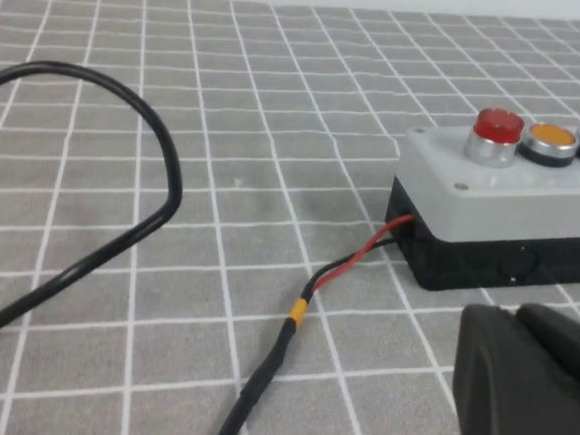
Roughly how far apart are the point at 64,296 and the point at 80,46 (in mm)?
341

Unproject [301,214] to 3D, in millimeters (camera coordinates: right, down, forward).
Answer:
(7, -2, 386)

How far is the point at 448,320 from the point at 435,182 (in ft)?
0.239

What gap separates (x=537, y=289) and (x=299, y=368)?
6.10 inches

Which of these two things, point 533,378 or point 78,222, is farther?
point 78,222

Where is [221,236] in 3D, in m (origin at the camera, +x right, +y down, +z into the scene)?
(-0.041, 0.011, 0.359)

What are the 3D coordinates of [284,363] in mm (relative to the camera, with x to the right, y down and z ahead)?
(-2, 69, 287)

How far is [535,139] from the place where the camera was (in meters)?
0.329

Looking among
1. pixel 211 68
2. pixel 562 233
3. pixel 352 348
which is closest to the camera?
pixel 352 348

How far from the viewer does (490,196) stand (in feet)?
0.998

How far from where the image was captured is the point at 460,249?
1.065 ft

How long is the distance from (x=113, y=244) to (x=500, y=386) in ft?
0.699

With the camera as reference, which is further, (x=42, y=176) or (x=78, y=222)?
(x=42, y=176)

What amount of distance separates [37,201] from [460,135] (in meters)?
0.255

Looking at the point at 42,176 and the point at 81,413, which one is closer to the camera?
the point at 81,413

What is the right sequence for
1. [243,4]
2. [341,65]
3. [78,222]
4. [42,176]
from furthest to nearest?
[243,4]
[341,65]
[42,176]
[78,222]

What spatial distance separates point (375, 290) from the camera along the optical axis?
1.102ft

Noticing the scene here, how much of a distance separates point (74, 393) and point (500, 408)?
0.724ft

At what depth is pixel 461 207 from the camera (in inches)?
12.01

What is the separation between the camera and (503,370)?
92mm

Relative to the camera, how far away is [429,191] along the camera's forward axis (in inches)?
12.79

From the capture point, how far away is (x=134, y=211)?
14.59 inches

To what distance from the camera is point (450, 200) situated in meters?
0.306
